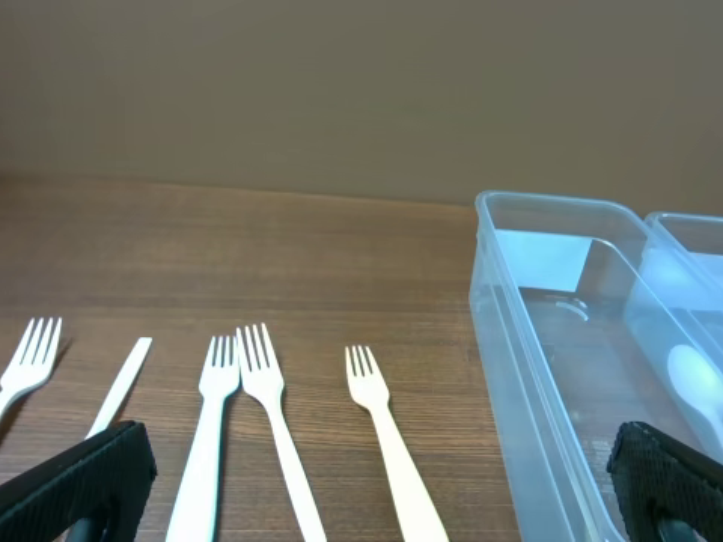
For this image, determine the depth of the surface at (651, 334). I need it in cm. 37.5 centimeters
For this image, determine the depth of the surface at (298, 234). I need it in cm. 53.0 centimeters
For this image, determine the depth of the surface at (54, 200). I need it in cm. 56.4 centimeters
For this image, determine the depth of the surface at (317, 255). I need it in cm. 49.5 centimeters
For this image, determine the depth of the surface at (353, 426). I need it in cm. 31.5 centimeters
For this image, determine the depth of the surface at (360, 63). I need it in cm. 54.0 centimeters
